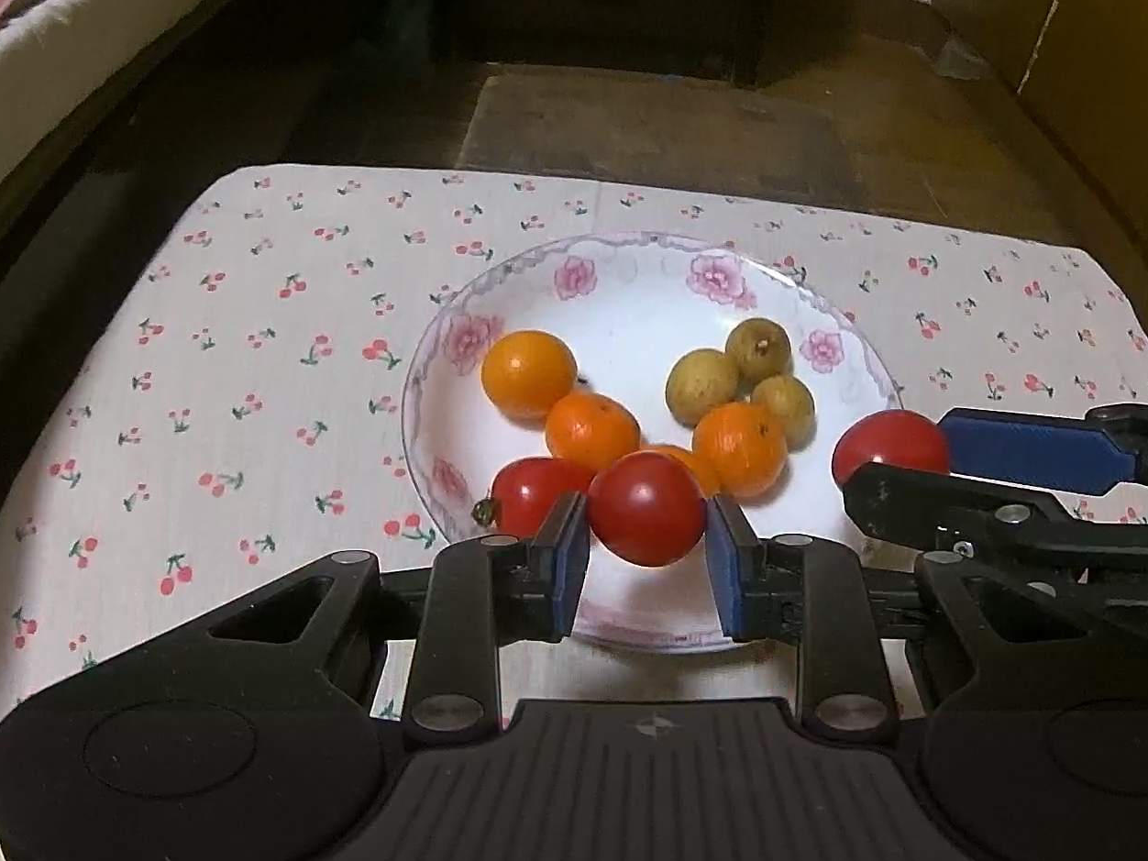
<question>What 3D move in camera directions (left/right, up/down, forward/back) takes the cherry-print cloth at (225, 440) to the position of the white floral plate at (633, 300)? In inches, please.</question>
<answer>6.5 to the right; 2.3 up; 2.6 forward</answer>
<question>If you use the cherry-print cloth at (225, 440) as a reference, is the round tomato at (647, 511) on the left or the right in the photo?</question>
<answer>right</answer>
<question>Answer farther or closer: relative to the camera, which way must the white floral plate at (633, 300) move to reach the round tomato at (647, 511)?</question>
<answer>closer</answer>
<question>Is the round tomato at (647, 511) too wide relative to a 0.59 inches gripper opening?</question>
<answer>yep</answer>
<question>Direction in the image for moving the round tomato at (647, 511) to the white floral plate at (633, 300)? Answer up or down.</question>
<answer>up</answer>
